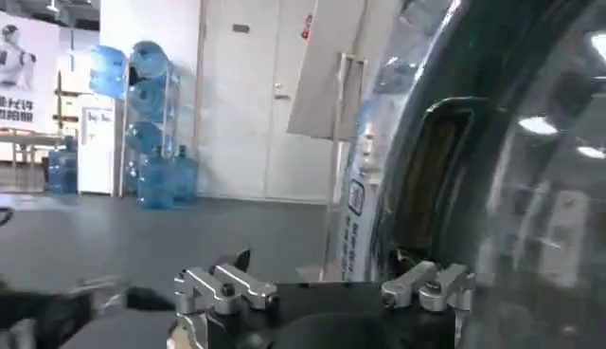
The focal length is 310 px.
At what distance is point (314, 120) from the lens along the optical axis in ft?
4.631

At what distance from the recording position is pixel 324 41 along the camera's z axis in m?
1.309

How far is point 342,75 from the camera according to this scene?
135.5cm

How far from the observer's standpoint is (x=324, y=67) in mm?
1343

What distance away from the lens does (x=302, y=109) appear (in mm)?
1378

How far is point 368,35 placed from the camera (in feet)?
4.480

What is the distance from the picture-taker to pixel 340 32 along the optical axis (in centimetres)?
132.0

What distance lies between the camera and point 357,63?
1.384m
